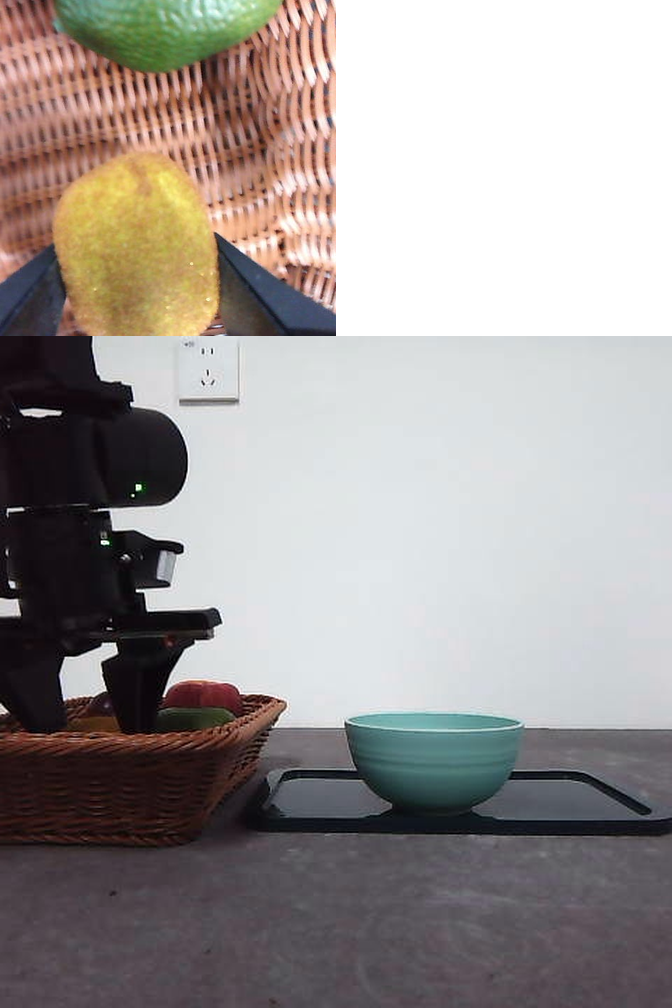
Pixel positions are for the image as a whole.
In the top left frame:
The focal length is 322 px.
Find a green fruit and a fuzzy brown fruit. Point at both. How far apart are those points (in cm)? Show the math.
Green fruit: at (165, 27), depth ≈ 10.4 cm
Fuzzy brown fruit: at (136, 243), depth ≈ 9.8 cm
Difference across the image ≈ 6.9 cm
Depth difference = 10.4 - 9.8 = 0.6 cm
Straight-line distance = √(difference across the image² + depth difference²) = √(6.9² + 0.6²) = 6.9 cm
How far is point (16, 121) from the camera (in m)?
0.149
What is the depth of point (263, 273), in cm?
9.0
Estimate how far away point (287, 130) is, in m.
0.131
